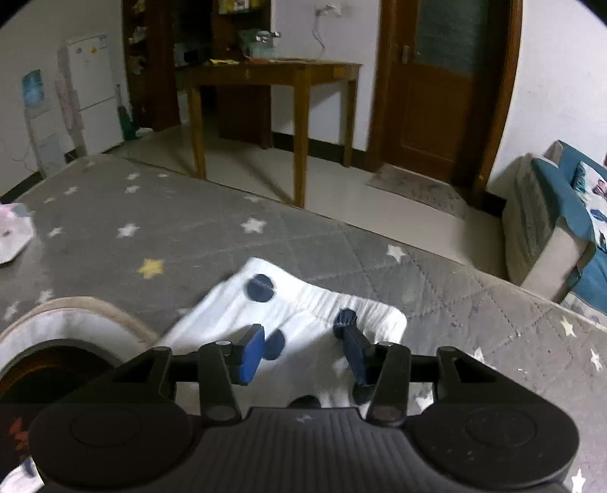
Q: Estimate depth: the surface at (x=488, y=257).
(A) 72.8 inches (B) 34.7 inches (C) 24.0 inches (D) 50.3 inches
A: D
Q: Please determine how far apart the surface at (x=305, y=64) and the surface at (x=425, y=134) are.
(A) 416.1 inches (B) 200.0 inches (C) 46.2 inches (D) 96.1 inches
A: C
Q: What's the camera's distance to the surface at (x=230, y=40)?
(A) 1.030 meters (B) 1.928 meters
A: B
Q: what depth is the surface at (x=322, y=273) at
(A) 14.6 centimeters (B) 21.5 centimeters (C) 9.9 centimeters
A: B
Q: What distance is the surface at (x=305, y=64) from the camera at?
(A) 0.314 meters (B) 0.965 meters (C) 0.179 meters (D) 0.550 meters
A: B
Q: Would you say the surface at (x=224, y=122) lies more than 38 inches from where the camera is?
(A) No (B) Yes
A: B
